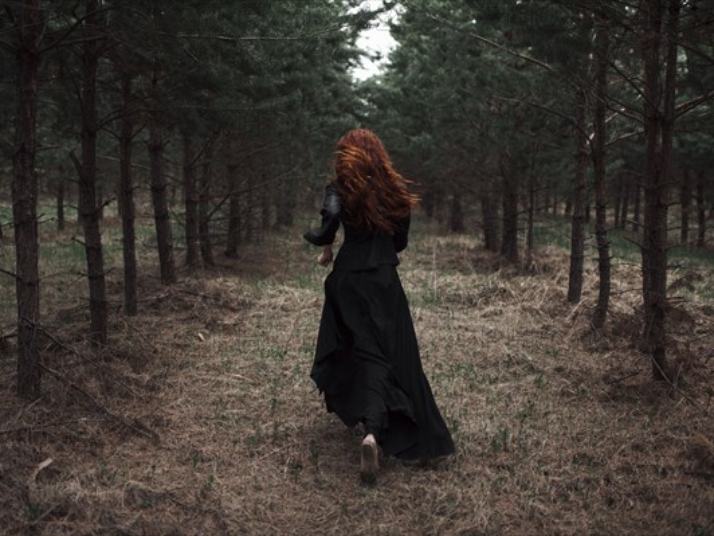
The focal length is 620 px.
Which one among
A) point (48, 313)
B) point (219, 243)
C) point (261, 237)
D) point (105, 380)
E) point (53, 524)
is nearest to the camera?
point (53, 524)

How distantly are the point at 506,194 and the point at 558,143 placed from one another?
6.59 feet

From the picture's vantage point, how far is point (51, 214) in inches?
1189

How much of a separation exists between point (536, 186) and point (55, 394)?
11.2 meters

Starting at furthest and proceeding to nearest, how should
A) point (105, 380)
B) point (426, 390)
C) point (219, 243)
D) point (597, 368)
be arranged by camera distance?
1. point (219, 243)
2. point (597, 368)
3. point (105, 380)
4. point (426, 390)

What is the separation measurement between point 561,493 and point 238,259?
11.3m

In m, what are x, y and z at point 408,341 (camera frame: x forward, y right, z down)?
(4.65, 0.39, 0.55)

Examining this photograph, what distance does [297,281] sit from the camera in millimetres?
12284

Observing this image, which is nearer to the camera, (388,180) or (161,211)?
(388,180)

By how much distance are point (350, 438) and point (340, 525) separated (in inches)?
51.6

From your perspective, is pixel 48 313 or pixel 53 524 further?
pixel 48 313

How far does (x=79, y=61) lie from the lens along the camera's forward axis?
23.4 ft

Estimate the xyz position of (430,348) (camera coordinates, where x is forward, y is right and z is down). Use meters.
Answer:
(7.56, 0.89, 0.98)

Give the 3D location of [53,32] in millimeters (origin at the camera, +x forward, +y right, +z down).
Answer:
(5789, -2868, -2216)

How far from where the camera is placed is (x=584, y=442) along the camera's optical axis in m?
4.81

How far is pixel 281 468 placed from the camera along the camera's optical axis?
4.36m

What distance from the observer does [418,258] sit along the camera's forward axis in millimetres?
16504

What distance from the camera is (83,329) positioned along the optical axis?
24.0 feet

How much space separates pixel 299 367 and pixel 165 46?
3.46 meters

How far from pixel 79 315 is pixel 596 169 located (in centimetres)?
712

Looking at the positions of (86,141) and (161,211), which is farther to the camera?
(161,211)

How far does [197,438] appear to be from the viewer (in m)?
4.81

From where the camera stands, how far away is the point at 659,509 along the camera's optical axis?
376cm
